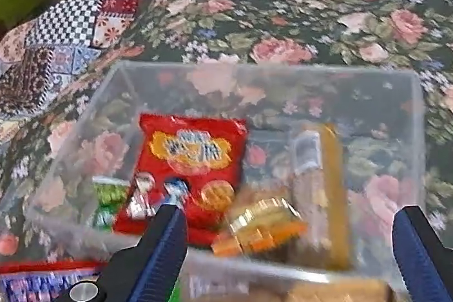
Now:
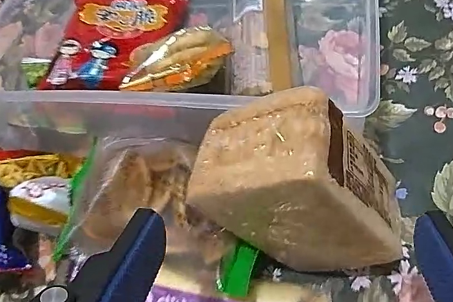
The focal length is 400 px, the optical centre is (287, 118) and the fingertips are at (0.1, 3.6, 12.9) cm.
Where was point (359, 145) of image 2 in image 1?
out of view
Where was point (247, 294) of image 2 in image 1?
out of view
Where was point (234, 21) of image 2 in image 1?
[295, 172]
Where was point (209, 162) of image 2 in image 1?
out of view
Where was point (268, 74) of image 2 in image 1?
[328, 233]
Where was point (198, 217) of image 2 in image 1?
out of view
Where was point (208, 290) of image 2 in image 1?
out of view
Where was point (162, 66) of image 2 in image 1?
[247, 234]
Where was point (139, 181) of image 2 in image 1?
out of view
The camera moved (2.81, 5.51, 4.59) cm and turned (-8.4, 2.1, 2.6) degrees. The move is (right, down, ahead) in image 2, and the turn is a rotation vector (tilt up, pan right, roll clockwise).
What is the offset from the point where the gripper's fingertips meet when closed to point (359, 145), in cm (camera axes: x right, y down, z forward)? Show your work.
Same point in image 1: out of view, so can't triangulate
Depth ~ 13.6 cm
Right of the camera = (x - centre x) * depth / focal length = (359 - 287) * 13.6 / 400 = 2.4 cm
Down from the camera = (y - centre y) * depth / focal length = (145 - 118) * 13.6 / 400 = 0.9 cm
Offset = (right, down, depth) - fingertips = (2.4, 0.9, 13.6) - (0.1, 3.6, 12.9) = (2.3, -2.7, 0.7) cm
Between the fingers? no
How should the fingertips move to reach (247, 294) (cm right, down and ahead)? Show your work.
Same point in image 1: out of view, so can't triangulate
Depth ~ 14.3 cm
Right of the camera ~ -1.5 cm
Down from the camera ~ 6.8 cm
Offset = (right, down, depth) - fingertips = (-1.5, 6.8, 14.3) - (0.1, 3.6, 12.9) = (-1.6, 3.2, 1.4) cm
Between the fingers? no
